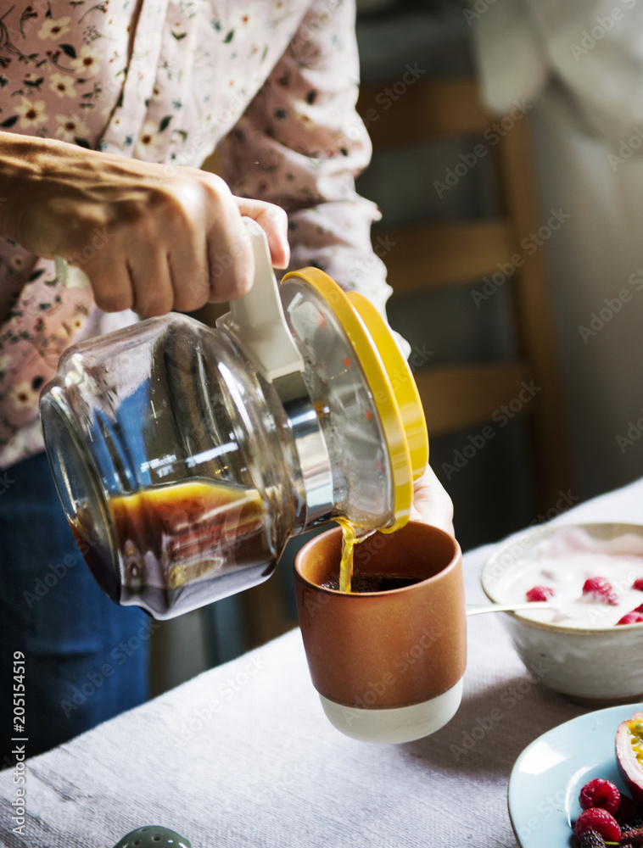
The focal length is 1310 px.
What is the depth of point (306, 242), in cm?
88.8
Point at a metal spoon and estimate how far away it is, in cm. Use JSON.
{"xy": [509, 607], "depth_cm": 69.9}
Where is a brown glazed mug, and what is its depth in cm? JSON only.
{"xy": [385, 632], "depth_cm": 58.4}
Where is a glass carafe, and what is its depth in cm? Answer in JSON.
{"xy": [231, 437], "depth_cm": 57.2}
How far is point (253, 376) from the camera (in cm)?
57.2
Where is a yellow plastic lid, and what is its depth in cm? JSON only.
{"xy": [383, 385], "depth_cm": 53.8}
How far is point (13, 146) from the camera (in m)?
0.594
